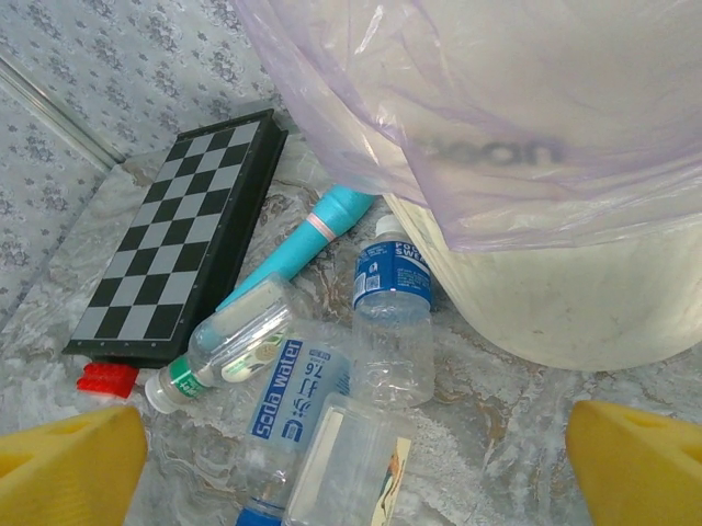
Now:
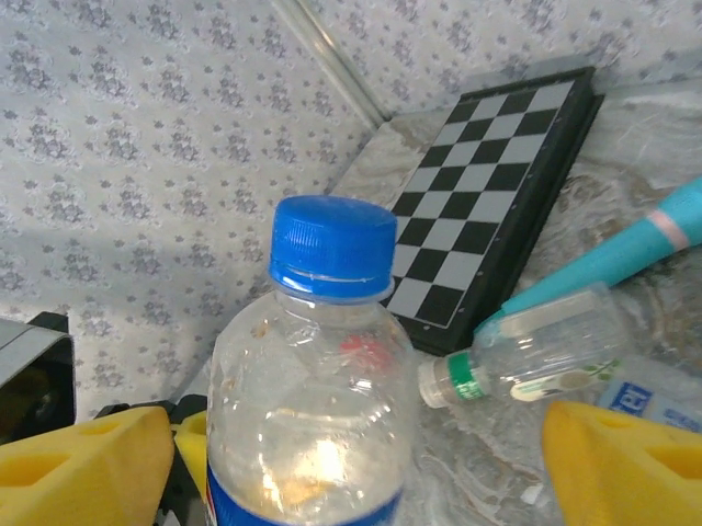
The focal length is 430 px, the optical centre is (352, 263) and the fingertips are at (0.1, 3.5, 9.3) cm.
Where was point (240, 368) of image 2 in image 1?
out of view
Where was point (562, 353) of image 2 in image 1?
[252, 332]
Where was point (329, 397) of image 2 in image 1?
out of view
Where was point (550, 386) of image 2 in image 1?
[250, 362]
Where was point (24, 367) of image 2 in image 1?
out of view
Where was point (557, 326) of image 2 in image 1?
[247, 311]
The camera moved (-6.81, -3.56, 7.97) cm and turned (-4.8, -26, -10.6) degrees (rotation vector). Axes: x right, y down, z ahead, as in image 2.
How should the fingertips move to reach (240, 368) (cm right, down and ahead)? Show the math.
Match in image 1: out of view, so can't triangulate
Depth by eye: about 10.2 cm
Right of the camera = (x - centre x) * depth / focal length = (240 - 352) * 10.2 / 430 = -2.7 cm
Down from the camera = (y - centre y) * depth / focal length = (368 - 263) * 10.2 / 430 = 2.5 cm
From the fingertips = (right, down, depth) - fingertips = (-2.7, 2.5, 10.2) - (0.1, 3.5, 9.3) = (-2.8, -1.0, 0.9) cm
If I closed now, would that point be between the fingertips? maybe
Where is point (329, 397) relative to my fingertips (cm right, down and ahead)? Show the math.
Match in image 1: out of view, so can't triangulate
Depth by eye: about 9.6 cm
Right of the camera = (x - centre x) * depth / focal length = (329 - 352) * 9.6 / 430 = -0.5 cm
Down from the camera = (y - centre y) * depth / focal length = (397 - 263) * 9.6 / 430 = 3.0 cm
From the fingertips = (right, down, depth) - fingertips = (-0.5, 3.0, 9.6) - (0.1, 3.5, 9.3) = (-0.6, -0.5, 0.3) cm
If I closed now, would that point be between the fingertips? yes
